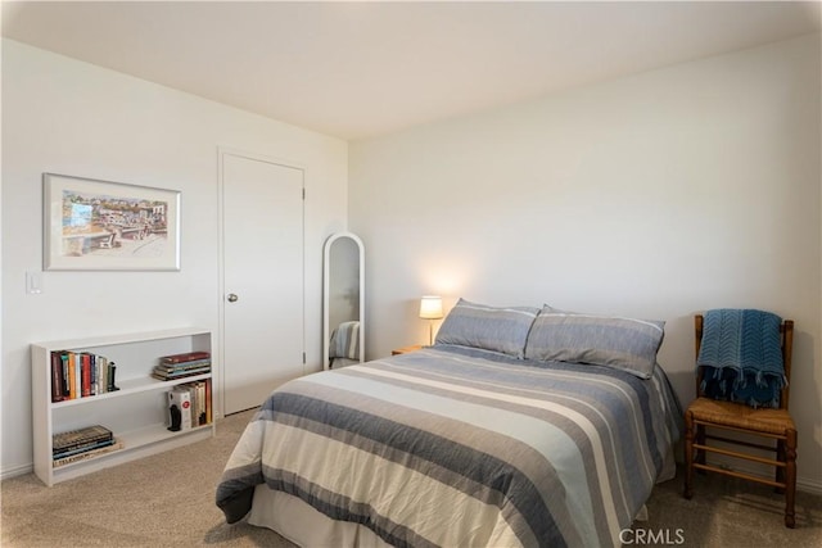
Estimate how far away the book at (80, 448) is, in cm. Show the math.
Edge pixels: (52, 454), (114, 444)
Real size: about 36.2 cm
Size in pixels = sqrt((114 - 52)^2 + (454 - 444)^2) = 63 px
Focal length: about 460 px
Depth = focal length * real size / size in pixels = 460 * 36.2 / 63 = 264.3 cm
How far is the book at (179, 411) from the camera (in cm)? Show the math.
Edge pixels: (178, 386), (179, 431)
Real size: about 30.2 cm
Size in pixels = sqrt((179 - 178)^2 + (431 - 386)^2) = 45 px
Depth = focal length * real size / size in pixels = 460 * 30.2 / 45 = 308.7 cm
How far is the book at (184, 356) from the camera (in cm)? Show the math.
Edge pixels: (159, 361), (210, 354)
Real size: about 35.3 cm
Size in pixels = sqrt((210 - 159)^2 + (361 - 354)^2) = 51 px
Depth = focal length * real size / size in pixels = 460 * 35.3 / 51 = 318.4 cm
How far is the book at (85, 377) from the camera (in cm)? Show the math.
Edge pixels: (85, 353), (86, 396)
Real size: about 25.4 cm
Size in pixels = sqrt((86 - 85)^2 + (396 - 353)^2) = 43 px
Depth = focal length * real size / size in pixels = 460 * 25.4 / 43 = 271.7 cm
